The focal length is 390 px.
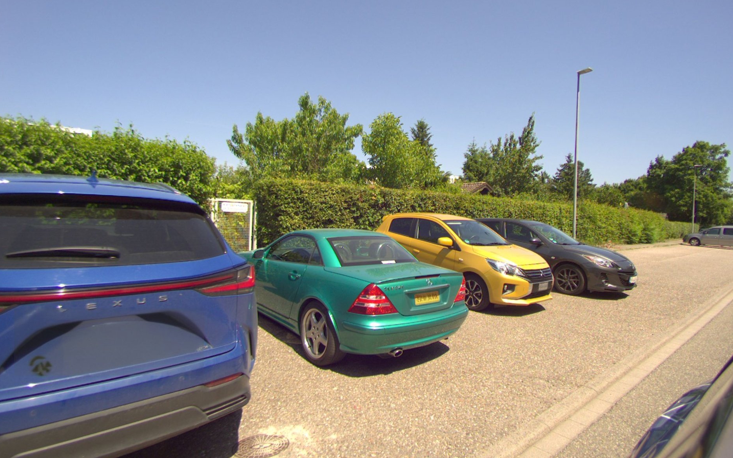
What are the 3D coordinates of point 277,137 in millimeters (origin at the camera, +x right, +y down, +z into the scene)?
(-2631, -2597, 11442)

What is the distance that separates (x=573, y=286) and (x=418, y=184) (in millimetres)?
7607

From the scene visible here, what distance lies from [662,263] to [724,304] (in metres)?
8.12

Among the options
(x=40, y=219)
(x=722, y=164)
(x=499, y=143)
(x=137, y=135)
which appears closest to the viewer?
(x=40, y=219)

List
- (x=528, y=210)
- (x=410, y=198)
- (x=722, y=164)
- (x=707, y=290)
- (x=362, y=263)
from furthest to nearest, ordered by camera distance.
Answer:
(x=722, y=164) → (x=528, y=210) → (x=410, y=198) → (x=707, y=290) → (x=362, y=263)

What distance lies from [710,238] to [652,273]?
91.2ft

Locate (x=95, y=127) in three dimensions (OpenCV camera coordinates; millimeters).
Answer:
(-4620, -1660, 6544)

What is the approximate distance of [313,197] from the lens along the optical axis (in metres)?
9.90

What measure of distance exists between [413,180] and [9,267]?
13.9 meters

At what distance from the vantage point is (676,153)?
62732 millimetres

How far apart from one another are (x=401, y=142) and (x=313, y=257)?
8.83 metres

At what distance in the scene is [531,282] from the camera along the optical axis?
606 cm

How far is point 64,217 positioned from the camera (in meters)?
1.90

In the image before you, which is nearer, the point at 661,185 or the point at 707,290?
the point at 707,290

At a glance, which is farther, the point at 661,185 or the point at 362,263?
the point at 661,185

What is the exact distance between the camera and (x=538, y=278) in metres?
6.11

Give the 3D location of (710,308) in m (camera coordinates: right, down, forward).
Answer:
(6.47, 1.45, 7.44)

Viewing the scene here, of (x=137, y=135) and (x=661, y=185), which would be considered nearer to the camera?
(x=137, y=135)

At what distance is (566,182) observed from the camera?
6152cm

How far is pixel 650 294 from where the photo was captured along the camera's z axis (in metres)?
8.46

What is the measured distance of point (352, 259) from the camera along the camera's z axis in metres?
4.06

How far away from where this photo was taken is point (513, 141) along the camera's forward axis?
73.0ft

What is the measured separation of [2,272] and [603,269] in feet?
28.5
